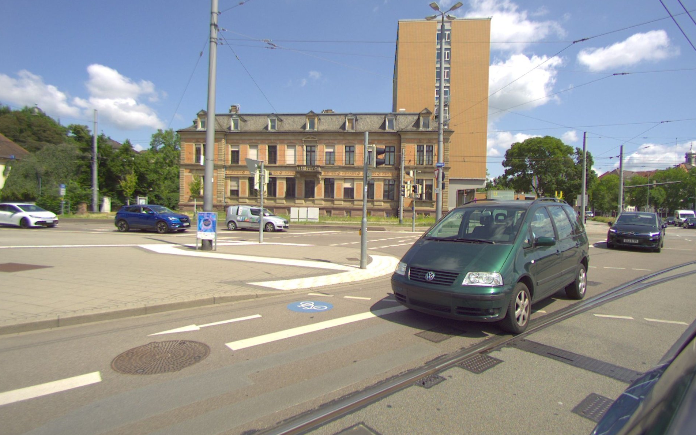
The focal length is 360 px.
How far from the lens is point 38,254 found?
9347 millimetres

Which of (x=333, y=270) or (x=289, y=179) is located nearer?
(x=333, y=270)

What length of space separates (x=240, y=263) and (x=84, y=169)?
4928cm

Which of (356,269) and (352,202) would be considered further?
(352,202)

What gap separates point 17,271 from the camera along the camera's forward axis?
7066mm

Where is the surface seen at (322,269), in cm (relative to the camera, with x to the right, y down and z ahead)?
(-63, 125, 910)

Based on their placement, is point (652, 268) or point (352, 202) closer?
point (652, 268)

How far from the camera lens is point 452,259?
476cm

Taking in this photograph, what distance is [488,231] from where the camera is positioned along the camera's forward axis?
652 cm

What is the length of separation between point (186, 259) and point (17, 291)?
4.01 m

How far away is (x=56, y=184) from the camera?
4558 centimetres

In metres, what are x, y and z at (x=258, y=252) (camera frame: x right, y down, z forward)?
(-2.91, 1.11, 11.80)

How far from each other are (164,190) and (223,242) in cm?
5289

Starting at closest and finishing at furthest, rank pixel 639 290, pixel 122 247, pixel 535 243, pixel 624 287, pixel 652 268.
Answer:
1. pixel 535 243
2. pixel 639 290
3. pixel 624 287
4. pixel 652 268
5. pixel 122 247

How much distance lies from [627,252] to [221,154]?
44657 mm

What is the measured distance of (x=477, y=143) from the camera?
71.9 meters

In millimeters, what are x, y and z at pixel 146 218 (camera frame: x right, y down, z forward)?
(-11579, 50, 20657)

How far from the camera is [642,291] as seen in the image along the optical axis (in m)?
7.23

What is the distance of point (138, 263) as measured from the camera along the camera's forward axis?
28.5 feet

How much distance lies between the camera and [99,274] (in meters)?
7.23

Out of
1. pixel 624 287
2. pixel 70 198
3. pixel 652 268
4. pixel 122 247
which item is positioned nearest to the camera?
pixel 624 287

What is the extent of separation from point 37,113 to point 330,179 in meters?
70.6

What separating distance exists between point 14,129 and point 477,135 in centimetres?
8713
